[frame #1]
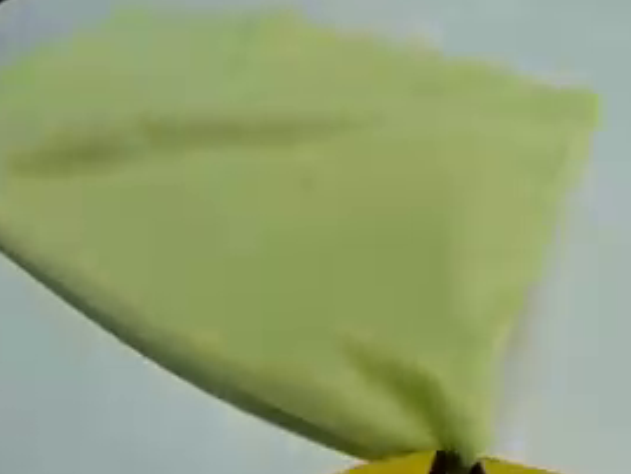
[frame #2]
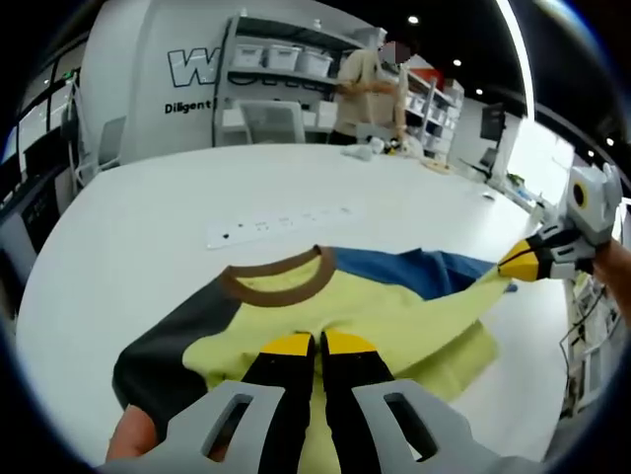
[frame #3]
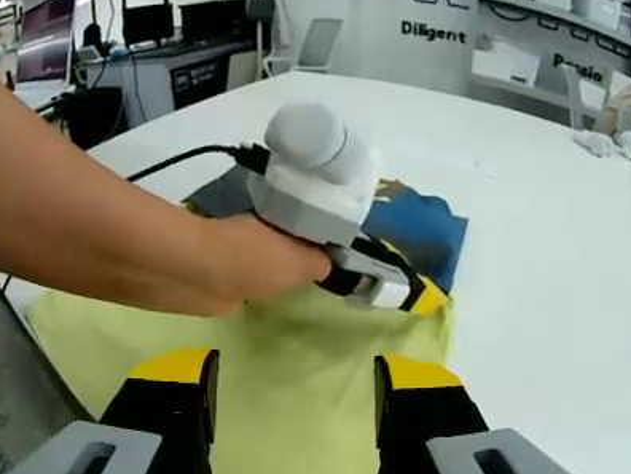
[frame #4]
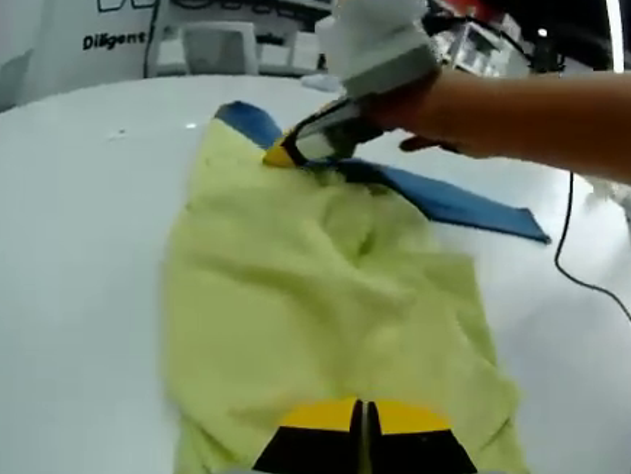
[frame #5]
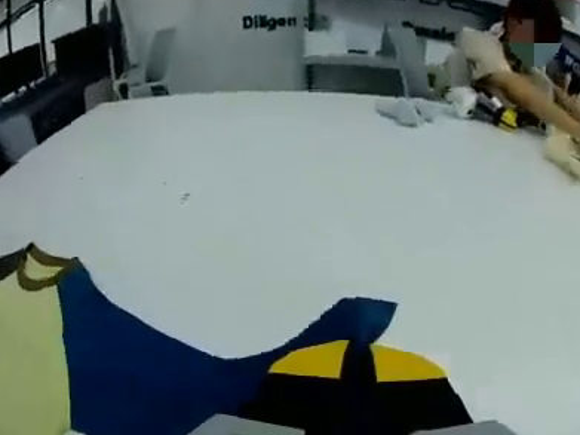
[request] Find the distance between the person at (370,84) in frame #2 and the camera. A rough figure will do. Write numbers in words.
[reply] forty-one inches
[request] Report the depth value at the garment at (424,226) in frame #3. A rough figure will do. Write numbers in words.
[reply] fifteen inches
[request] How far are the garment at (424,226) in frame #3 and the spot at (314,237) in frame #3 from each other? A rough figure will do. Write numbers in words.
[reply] nine inches
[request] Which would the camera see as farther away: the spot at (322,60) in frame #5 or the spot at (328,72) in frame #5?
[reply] the spot at (328,72) in frame #5
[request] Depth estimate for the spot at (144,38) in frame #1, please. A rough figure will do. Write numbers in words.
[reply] thirteen inches
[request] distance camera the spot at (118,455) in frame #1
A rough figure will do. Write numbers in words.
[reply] five inches
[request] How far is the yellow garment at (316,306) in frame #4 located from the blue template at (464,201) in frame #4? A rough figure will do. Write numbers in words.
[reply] eleven inches
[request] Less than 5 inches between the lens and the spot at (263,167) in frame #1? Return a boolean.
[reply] false
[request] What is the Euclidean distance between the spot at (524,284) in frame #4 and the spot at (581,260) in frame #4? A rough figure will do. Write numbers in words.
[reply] seven inches
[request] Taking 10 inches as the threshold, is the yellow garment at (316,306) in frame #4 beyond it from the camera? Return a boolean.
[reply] false
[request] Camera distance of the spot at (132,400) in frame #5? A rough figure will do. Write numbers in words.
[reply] eight inches
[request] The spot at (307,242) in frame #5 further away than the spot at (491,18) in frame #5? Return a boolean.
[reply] false
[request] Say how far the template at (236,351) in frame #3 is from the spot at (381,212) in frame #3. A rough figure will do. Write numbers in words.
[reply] nine inches
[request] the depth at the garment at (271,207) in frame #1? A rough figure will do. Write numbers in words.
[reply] seven inches
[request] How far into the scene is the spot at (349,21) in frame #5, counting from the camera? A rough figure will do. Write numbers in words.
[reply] seventy-one inches
